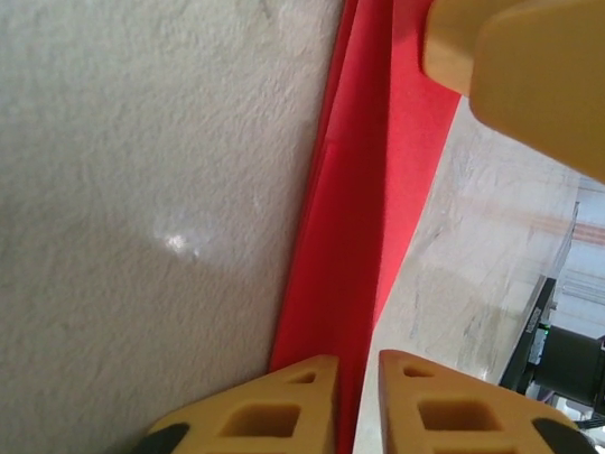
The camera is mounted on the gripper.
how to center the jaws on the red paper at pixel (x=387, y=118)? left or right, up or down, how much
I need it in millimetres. That's 6 mm right and 50 mm up.
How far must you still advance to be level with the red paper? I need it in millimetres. Around 17 mm forward.
